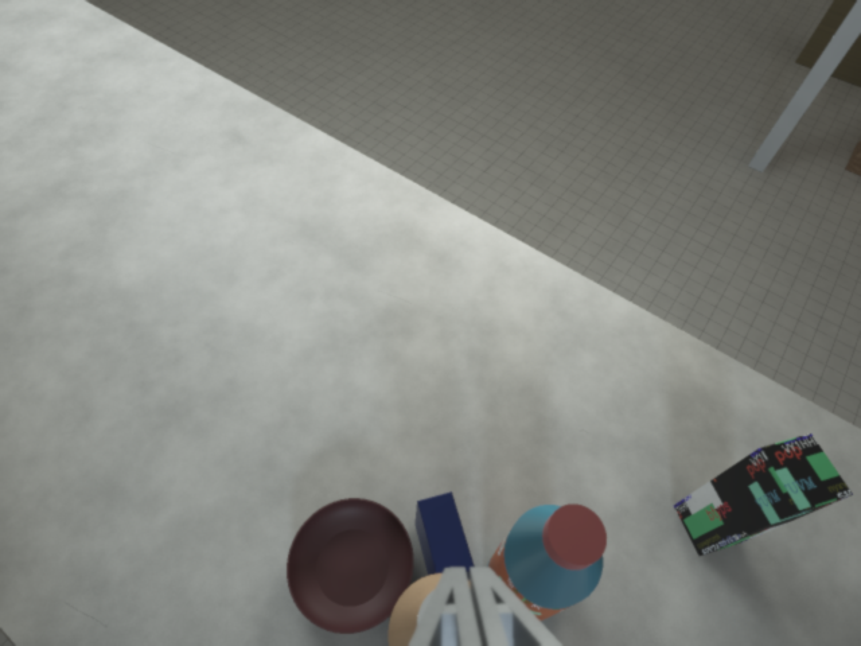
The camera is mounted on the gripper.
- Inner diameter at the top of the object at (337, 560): 3 inches
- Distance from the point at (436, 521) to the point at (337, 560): 4 inches
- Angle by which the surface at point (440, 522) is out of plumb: 90°
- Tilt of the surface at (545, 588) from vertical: 25°
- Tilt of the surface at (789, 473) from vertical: 90°
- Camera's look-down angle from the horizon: 57°
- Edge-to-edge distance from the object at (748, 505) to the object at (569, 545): 4 inches
